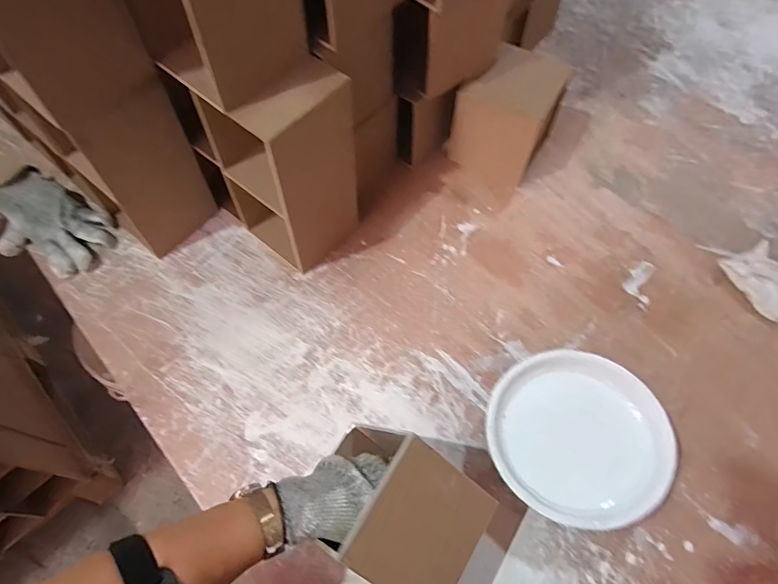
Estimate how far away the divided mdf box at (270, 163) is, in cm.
56.4
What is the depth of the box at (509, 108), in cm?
62.7
